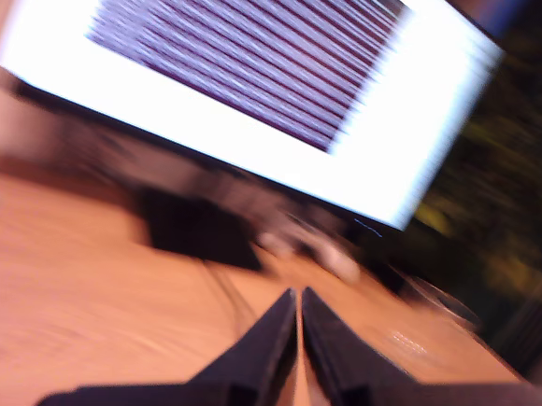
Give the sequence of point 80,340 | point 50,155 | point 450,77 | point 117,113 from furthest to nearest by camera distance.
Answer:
point 450,77 > point 50,155 > point 117,113 > point 80,340

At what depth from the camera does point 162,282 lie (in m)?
0.451

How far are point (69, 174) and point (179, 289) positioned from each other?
24.2cm

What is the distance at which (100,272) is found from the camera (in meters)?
0.418

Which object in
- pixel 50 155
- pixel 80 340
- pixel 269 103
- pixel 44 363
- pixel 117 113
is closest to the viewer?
pixel 44 363

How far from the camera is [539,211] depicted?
1075 millimetres

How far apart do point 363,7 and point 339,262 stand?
0.388m

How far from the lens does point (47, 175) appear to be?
540 mm

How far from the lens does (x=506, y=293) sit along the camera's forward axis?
41.72 inches

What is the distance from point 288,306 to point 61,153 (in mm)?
534

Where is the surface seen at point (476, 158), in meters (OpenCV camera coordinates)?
(0.572, -0.125, 1.166)

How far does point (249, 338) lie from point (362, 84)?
50.9 centimetres

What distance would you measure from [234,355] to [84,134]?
21.42 inches

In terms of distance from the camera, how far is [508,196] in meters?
1.131

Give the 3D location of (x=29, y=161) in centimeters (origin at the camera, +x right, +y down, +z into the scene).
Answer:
(-30.4, -5.3, 55.0)

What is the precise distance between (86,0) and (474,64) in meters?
0.509

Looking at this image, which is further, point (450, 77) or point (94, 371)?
point (450, 77)

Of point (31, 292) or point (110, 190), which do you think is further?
point (110, 190)

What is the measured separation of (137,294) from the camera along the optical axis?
16.33 inches

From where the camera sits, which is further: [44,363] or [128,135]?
[128,135]

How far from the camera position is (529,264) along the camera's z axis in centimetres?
104.0

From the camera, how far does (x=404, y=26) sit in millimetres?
544

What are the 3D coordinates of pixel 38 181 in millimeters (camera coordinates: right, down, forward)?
(-273, -25, 514)
